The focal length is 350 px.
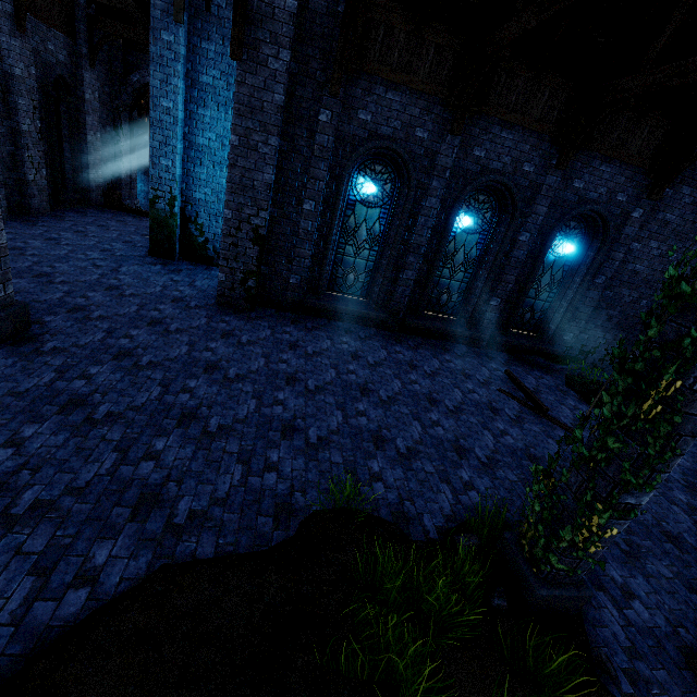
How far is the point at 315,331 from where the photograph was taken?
923 centimetres

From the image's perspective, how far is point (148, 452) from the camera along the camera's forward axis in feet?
14.6

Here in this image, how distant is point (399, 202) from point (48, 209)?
13079 mm

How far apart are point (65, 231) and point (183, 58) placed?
264 inches

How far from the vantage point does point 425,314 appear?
1077 centimetres

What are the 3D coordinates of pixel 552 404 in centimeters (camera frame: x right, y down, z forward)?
(514, 141, 877)

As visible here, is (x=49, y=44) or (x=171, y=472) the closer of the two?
(x=171, y=472)

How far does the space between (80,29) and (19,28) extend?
3662 mm

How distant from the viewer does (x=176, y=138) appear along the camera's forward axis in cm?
1012

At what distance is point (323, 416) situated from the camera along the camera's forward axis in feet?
19.8

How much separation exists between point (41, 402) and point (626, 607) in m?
7.89

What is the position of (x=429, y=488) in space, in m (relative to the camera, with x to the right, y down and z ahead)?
(1.19, 2.05, 5.11)

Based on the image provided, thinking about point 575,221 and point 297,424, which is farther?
point 575,221

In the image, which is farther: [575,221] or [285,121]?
[575,221]

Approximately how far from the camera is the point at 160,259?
11.4 m

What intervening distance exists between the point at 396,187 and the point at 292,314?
442 cm

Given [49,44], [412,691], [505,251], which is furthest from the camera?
[49,44]

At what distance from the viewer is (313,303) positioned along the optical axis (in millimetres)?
9578

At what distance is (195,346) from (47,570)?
14.7 feet

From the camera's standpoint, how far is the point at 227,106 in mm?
10141

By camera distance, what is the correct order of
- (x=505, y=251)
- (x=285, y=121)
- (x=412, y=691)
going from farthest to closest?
(x=505, y=251), (x=285, y=121), (x=412, y=691)

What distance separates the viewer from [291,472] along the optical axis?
4742 millimetres

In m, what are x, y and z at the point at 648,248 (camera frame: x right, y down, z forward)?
(8.97, -2.98, 10.41)
